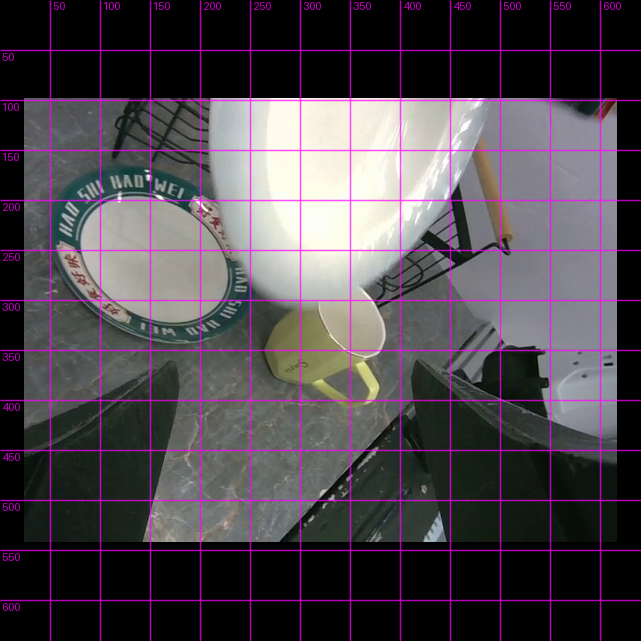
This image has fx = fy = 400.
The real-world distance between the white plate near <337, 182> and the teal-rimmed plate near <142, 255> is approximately two hundred sixty-five millimetres.
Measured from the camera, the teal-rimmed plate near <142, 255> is three hundred eighty-six millimetres away.
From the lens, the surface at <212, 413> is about three hundred sixty-eight millimetres away.
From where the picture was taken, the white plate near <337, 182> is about one hundred ninety-five millimetres away.
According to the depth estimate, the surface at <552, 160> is six hundred sixty-nine millimetres from the camera.
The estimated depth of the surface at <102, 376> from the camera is three hundred twenty millimetres.
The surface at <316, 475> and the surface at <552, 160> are six hundred twenty-six millimetres apart.
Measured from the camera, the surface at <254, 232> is one hundred forty-six millimetres away.
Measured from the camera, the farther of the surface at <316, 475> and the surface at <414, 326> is the surface at <414, 326>.
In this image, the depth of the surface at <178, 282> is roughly four hundred millimetres.
